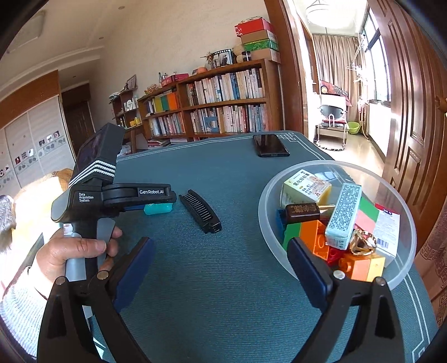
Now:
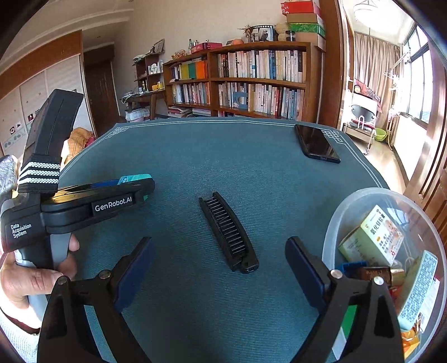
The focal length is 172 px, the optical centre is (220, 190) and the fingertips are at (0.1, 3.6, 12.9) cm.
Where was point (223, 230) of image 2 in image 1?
[196, 210]
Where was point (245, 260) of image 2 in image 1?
[210, 221]
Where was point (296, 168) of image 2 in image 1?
[252, 167]
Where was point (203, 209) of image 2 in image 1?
[184, 205]
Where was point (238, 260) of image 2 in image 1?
[206, 222]
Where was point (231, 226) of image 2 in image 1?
[201, 206]
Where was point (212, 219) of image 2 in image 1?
[189, 205]
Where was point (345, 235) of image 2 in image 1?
[281, 195]
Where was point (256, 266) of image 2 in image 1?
[219, 224]
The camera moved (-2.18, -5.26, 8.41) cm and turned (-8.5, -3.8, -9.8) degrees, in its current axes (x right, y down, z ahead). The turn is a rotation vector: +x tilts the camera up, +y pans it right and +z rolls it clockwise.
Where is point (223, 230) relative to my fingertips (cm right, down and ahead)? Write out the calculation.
In image 1: (196, 210)
Lens distortion: small
Corrected for the turn = (196, 210) rotated by (8.5, 3.8, 9.8) degrees = (207, 181)
Shift in y = 181 - 230 = -49 px
Pixels from centre = 181 - 190 = -9 px
Depth = (focal length · move down - pixels from centre · move ahead) / shift = (172 · (-5.26) - (-9) · 8.41) / (-49) = (-904.72 - (-75.69)) / (-49) = -829.03 / (-49) = 16.9 cm
Right of the camera = (x - centre x) · depth / focal length = (223 - 220) · 16.9 / 172 = 0.3 cm
Down from the camera = (y - centre y) · depth / focal length = (230 - 190) · 16.9 / 172 = 3.9 cm
Offset = (right, down, depth) - fingertips = (0.3, 3.9, 16.9) - (0.1, 3.6, 12.9) = (0.2, 0.3, 4.0) cm
Would closing now pinch that exact spot? no
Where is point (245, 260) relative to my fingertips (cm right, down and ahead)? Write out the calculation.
In image 1: (210, 221)
Lens distortion: small
Corrected for the turn = (210, 221) rotated by (8.5, 3.8, 9.8) degrees = (219, 194)
Shift in y = 194 - 260 = -66 px
Pixels from centre = 194 - 190 = 4 px
Depth = (focal length · move down - pixels from centre · move ahead) / shift = (172 · (-5.26) - 4 · 8.41) / (-66) = (-904.72 - 33.64) / (-66) = -938.36 / (-66) = 14.2 cm
Right of the camera ≈ 2.2 cm
Down from the camera ≈ 6.1 cm
Offset = (right, down, depth) - fingertips = (2.2, 6.1, 14.2) - (0.1, 3.6, 12.9) = (2.1, 2.5, 1.3) cm
Would closing now pinch that exact spot? no
